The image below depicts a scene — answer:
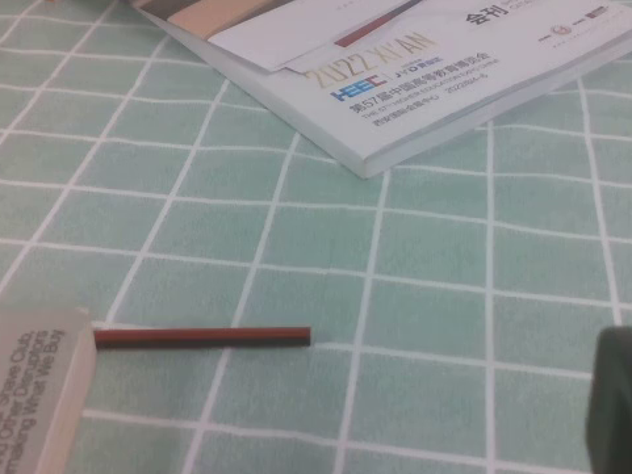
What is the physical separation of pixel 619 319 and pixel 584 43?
0.641 feet

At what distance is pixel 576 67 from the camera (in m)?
0.43

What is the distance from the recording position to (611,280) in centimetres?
31.3

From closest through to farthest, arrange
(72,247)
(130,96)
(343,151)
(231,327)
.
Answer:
(231,327), (72,247), (343,151), (130,96)

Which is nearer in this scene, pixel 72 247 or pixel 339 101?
pixel 72 247

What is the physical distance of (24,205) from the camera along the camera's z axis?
1.179 feet

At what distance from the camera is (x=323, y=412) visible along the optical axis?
268 mm

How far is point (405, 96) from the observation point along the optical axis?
397mm

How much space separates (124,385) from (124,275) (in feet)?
0.19

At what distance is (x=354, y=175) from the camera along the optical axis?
0.37m

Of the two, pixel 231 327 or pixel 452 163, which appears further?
pixel 452 163

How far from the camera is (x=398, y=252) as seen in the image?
0.33 meters

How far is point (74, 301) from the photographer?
313 millimetres

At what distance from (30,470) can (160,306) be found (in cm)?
9.2

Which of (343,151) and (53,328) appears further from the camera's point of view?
(343,151)

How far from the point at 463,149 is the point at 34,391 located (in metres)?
0.23

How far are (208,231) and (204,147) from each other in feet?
0.21

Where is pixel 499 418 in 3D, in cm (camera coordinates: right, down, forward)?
(6.2, 6.1, 26.5)

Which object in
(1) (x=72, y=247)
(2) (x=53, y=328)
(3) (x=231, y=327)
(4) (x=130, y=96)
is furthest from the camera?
(4) (x=130, y=96)

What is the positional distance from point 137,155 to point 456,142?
0.510ft

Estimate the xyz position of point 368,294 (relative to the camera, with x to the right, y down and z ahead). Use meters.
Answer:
(0.021, 0.023, 0.310)

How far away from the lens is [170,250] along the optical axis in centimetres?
33.4

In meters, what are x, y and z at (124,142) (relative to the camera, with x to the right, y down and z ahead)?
(-0.095, -0.047, 0.396)
